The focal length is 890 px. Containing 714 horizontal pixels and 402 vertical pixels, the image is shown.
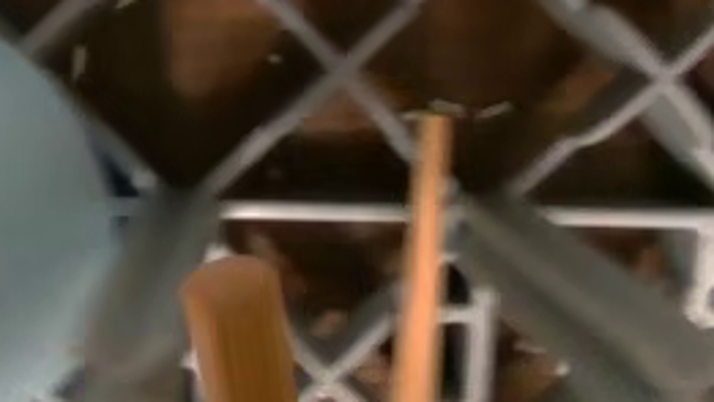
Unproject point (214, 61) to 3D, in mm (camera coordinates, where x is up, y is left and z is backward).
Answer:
(26, 26, -162)

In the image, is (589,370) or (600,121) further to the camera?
(600,121)

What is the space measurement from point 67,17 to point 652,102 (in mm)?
100

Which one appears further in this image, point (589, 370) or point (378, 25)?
point (378, 25)

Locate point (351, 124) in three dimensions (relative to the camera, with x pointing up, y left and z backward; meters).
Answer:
(0.014, 0.001, -0.164)

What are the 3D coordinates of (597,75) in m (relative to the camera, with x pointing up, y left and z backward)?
(0.023, -0.043, -0.167)

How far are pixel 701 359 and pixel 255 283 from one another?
0.043 m

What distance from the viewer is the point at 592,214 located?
6.33 inches

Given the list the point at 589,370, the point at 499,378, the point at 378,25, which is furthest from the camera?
the point at 499,378

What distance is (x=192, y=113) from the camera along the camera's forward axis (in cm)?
16.4

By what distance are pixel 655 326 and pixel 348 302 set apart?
0.267 feet

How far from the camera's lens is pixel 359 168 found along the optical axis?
0.166 meters

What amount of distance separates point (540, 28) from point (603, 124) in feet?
0.077

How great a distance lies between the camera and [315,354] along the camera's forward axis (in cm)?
15.8

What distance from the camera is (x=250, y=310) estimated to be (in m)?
0.076

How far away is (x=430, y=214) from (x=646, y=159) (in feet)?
0.149

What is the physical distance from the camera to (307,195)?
0.163 metres

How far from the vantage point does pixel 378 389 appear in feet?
0.543

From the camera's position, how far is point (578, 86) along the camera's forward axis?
6.65 inches

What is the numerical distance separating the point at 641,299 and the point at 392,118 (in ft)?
0.205

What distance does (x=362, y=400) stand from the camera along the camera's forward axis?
0.526ft

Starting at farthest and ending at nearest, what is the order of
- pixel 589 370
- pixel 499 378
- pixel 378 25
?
pixel 499 378, pixel 378 25, pixel 589 370
